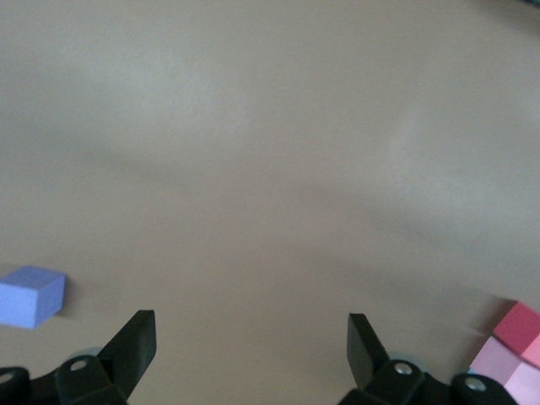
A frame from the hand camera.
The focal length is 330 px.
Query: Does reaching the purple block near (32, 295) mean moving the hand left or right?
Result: Left.
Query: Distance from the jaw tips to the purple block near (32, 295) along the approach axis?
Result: About 267 millimetres.
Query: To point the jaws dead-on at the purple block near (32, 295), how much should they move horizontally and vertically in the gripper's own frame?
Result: 315 millimetres to the left / 83 millimetres down.
